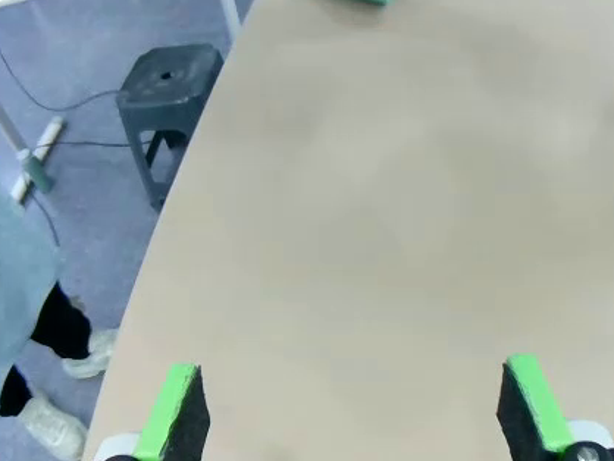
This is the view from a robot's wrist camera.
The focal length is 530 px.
### The surface at (282, 80): less than 900 mm from camera? (Y/N)
Y

### Depth of the surface at (27, 425) from the viewer? (Unit: millimeters)
1170

### The surface at (213, 331) — depth? (Unit: millimeters)
409

### Distance from the surface at (213, 331) to the surface at (607, 278)? (Unit: millimeters)
318

### Distance of the surface at (607, 278) from the lens? (Unit: millimeters)
380

